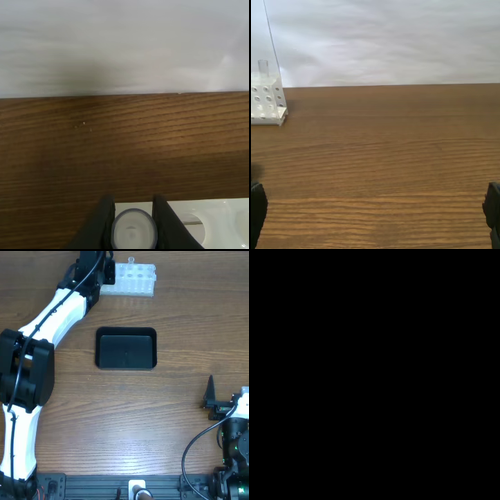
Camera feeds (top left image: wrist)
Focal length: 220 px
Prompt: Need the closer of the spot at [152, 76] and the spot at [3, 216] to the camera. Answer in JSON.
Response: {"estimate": "spot at [3, 216]"}

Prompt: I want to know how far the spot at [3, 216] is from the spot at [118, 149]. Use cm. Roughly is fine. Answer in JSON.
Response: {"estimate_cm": 12}

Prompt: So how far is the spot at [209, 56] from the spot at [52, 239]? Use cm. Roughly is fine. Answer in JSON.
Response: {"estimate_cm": 23}

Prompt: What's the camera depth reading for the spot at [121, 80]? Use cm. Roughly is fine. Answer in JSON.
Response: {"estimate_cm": 25}

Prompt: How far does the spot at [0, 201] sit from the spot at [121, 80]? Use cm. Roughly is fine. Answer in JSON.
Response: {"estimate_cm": 17}

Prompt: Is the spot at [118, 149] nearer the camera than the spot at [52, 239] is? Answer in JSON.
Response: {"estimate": false}

